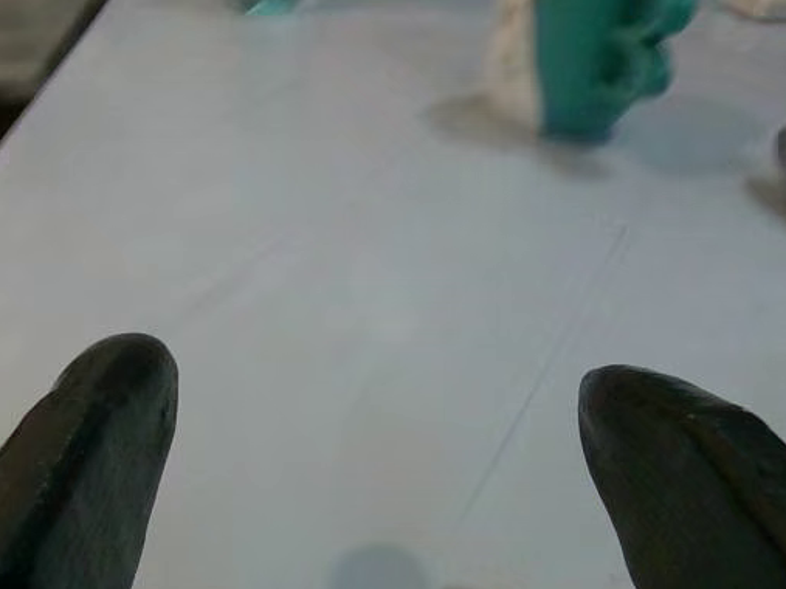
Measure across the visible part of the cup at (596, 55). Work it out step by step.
True size ≈ 8.2 cm
Edge pixels: (487, 55), (668, 55)
Apparent size = 668 - 487 = 181 px
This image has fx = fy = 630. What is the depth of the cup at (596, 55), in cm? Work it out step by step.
Depth = focal length · true size / apparent size = 630 · 8.2 / 181 = 28.5 cm
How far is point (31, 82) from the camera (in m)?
0.406
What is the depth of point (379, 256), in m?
0.233
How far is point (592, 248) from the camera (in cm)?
24.0
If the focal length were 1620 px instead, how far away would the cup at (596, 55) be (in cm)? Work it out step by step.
Depth = focal length · true size / apparent size = 1620 · 8.2 / 181 = 73.4 cm
